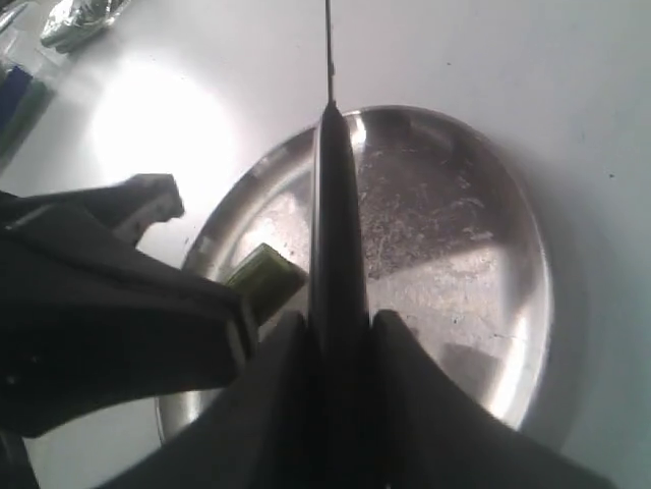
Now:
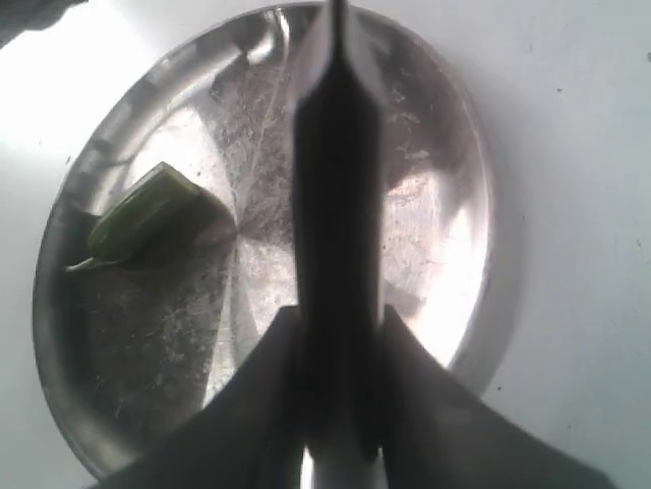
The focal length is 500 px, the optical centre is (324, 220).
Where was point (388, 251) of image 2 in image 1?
[458, 324]
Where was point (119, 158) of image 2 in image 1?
[228, 239]
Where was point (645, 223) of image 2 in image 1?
out of view
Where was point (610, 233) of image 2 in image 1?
out of view
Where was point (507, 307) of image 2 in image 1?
[569, 379]
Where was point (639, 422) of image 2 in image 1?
out of view
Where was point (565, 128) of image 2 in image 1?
[618, 211]
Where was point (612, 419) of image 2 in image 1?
out of view
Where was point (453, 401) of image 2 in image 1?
on the gripper
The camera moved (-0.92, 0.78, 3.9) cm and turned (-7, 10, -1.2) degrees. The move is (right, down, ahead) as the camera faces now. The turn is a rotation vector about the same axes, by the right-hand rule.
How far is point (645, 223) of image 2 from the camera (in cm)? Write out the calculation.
In image 1: out of view, so can't triangulate
Depth ≈ 20.2 cm
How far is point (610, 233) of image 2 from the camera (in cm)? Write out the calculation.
In image 1: out of view, so can't triangulate
Depth ≈ 20.5 cm
